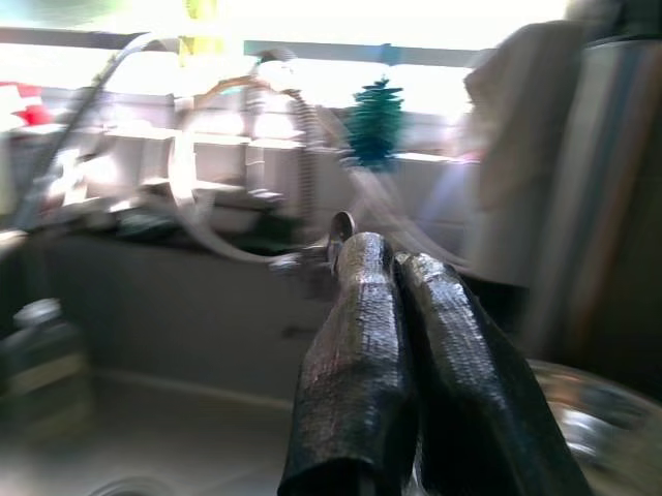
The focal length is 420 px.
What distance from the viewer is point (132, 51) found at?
1.398 ft

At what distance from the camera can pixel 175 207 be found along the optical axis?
1.712 feet

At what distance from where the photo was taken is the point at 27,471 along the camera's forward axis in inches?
19.27

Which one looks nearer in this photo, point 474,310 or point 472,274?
point 474,310

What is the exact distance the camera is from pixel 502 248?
1.326 ft

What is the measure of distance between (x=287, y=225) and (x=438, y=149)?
0.219 metres

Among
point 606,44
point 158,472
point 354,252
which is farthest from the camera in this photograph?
point 158,472

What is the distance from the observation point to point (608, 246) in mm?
278

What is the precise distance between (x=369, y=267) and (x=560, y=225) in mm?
275

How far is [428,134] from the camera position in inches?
21.63

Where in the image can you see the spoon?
(340, 226)

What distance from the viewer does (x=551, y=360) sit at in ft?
1.020

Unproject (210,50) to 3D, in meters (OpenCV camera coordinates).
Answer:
(-0.154, -0.243, 0.535)

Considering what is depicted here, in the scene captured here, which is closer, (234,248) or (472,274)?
(472,274)

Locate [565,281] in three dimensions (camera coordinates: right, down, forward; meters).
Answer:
(0.170, 0.031, 0.300)

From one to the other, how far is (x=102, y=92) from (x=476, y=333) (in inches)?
17.62

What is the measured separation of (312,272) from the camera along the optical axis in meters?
0.401

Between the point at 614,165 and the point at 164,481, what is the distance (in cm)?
55.1
